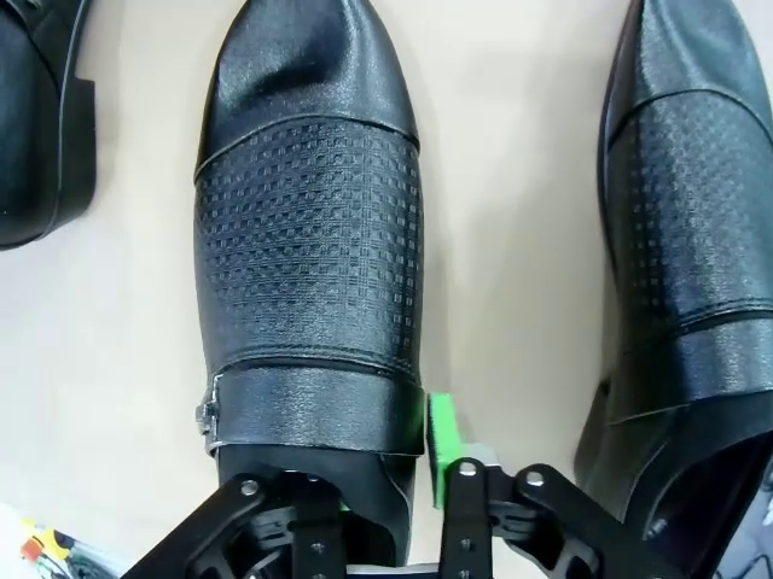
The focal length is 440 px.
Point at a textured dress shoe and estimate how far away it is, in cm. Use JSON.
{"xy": [309, 272], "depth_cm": 12.0}
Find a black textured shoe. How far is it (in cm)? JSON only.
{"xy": [46, 105], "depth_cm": 14.2}
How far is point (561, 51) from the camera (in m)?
0.146
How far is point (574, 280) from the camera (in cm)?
17.9
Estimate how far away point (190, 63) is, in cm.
16.1
